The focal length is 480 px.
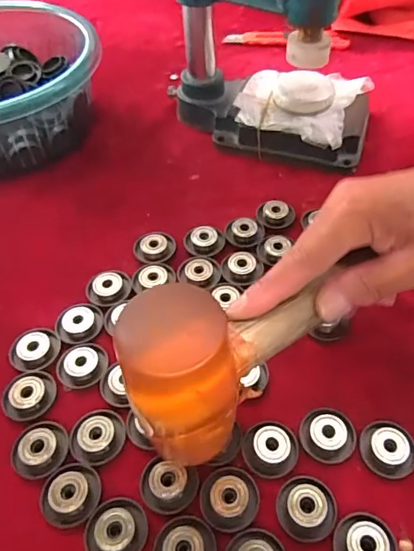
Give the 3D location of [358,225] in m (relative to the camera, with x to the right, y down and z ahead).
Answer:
(0.080, -0.027, 0.246)

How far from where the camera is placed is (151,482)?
0.914 ft

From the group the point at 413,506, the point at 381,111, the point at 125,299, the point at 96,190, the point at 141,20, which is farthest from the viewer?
the point at 141,20

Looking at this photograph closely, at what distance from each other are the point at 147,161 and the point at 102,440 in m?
0.284

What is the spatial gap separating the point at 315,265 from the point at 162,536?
0.555 feet

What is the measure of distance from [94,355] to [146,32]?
50.4 cm

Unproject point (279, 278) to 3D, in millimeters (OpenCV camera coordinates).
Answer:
(40, 1, 254)

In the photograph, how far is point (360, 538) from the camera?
250 millimetres

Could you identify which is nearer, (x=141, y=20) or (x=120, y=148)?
(x=120, y=148)

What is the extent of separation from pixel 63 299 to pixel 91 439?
12.3cm

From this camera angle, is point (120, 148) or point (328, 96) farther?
point (120, 148)

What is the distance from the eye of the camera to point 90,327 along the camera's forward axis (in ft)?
1.141

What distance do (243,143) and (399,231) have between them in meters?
0.253

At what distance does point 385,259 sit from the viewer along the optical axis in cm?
25.2

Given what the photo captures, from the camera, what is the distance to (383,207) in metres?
0.242

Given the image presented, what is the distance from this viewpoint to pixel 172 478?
278 millimetres

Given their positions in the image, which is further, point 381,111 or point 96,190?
point 381,111

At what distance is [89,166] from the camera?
0.476m

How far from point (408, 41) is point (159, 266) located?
1.533ft

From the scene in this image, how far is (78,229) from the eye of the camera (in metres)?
0.426

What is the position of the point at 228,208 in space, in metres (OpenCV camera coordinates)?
(0.020, -0.061, 0.431)

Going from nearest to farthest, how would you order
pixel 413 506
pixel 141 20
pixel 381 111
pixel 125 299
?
pixel 413 506 → pixel 125 299 → pixel 381 111 → pixel 141 20

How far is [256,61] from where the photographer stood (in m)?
0.598
